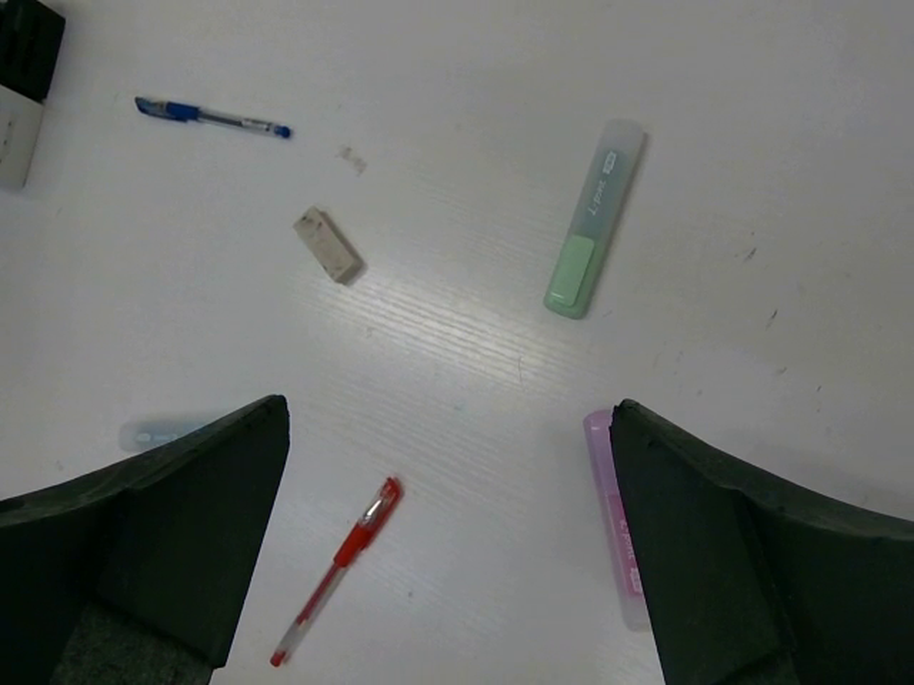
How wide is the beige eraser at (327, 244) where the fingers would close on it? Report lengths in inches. 1.0 in.
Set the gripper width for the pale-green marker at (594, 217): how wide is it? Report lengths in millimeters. 25 mm.
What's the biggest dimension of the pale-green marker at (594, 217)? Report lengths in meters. 0.120 m.
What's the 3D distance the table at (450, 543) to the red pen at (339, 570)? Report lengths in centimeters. 7.8 cm.
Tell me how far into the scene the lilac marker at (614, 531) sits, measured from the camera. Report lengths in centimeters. 30.5 cm.
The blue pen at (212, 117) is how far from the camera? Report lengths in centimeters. 42.4 cm.
